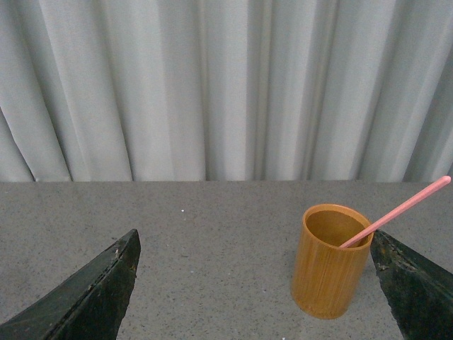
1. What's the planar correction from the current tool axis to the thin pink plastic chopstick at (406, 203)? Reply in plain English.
The gripper should go 7.1 inches to the right and 4.1 inches down.
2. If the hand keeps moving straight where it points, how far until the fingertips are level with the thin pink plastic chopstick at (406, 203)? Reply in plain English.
The thin pink plastic chopstick at (406, 203): 6.4 inches.
